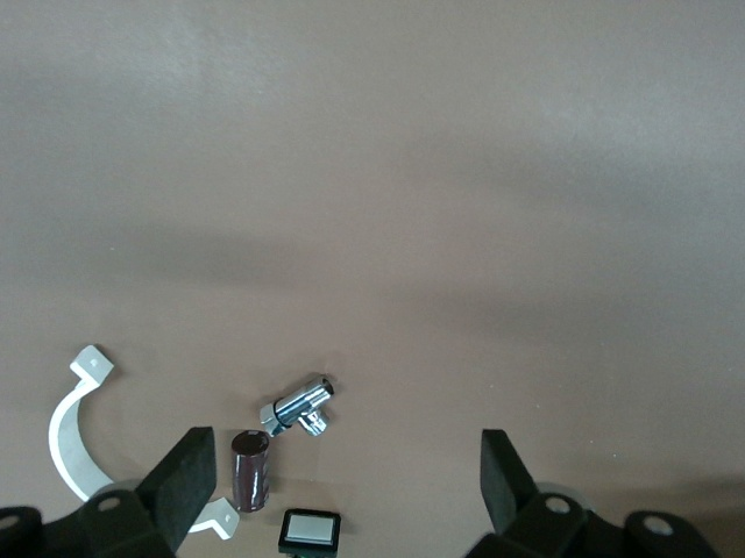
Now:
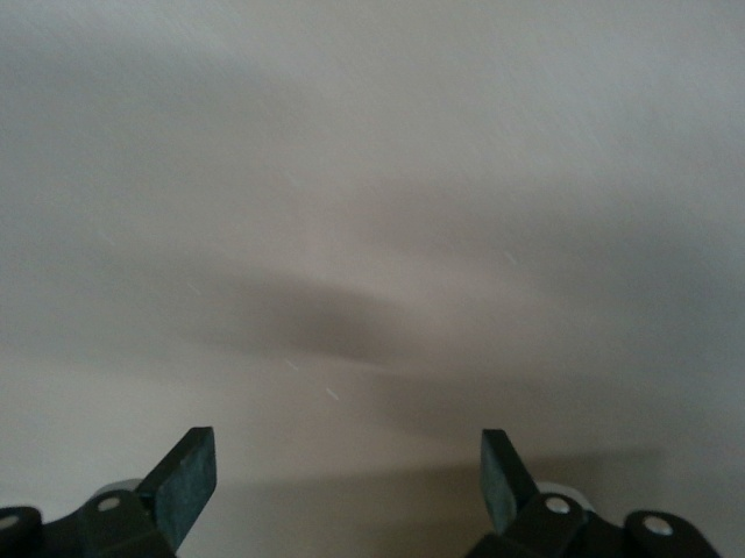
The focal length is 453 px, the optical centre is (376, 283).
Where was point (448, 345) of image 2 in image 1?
[688, 420]
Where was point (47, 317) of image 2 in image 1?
[451, 431]
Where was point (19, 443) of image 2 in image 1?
[420, 501]
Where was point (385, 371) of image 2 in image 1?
[648, 438]
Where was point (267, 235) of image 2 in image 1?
[585, 374]
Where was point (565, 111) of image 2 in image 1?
out of view
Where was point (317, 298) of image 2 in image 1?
[610, 403]
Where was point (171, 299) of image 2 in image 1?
[525, 413]
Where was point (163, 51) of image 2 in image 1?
[539, 293]
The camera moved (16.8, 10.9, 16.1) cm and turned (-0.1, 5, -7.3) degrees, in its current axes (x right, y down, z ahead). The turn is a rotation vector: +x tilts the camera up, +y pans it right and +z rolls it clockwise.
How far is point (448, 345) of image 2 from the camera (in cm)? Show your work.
In image 1: (688, 420)
Lens distortion: small
Without the rotation = (688, 420) rotated by (0.1, -5, 7.3) degrees = (614, 446)
Parallax in x = 614 - 448 = 166 px
Pixels from centre = 614 - 376 = 238 px
Depth = (focal length * move right - pixels from centre * move ahead) / parallax = (453 * 16.8 - 238 * 16.1) / 166 = (7610.4 - 3831.8) / 166 = 3778.6 / 166 = 22.8 cm
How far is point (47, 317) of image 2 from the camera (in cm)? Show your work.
In image 1: (451, 431)
Lens distortion: small
Without the rotation = (451, 431) rotated by (0.1, -5, 7.3) degrees = (392, 435)
Parallax in x = 392 - 47 = 345 px
Pixels from centre = 392 - 376 = 16 px
Depth = (focal length * move right - pixels from centre * move ahead) / parallax = (453 * 16.8 - 16 * 16.1) / 345 = (7610.4 - 257.6) / 345 = 7352.8 / 345 = 21.3 cm
